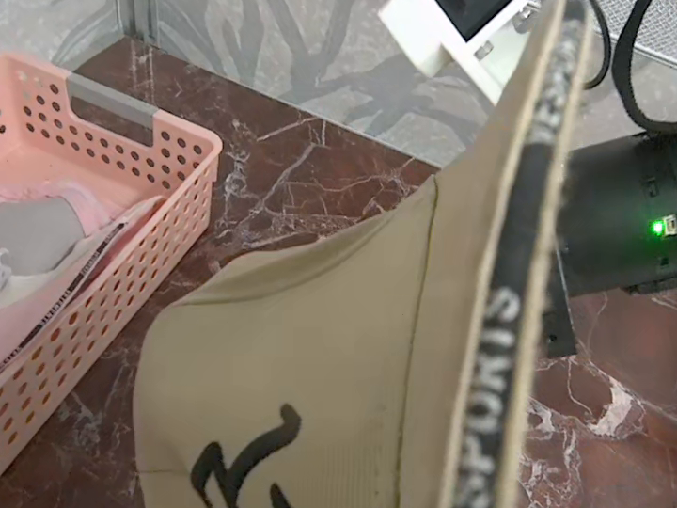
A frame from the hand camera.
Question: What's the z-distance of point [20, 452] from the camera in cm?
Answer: 42.7 cm

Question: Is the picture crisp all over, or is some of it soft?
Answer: Some of it is soft

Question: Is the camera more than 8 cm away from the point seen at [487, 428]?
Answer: no

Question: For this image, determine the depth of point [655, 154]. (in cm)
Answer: 22.8 cm

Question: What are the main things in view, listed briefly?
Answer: tan fabric item, pink basket with cloth, black device

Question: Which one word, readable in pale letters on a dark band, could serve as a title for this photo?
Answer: Sports

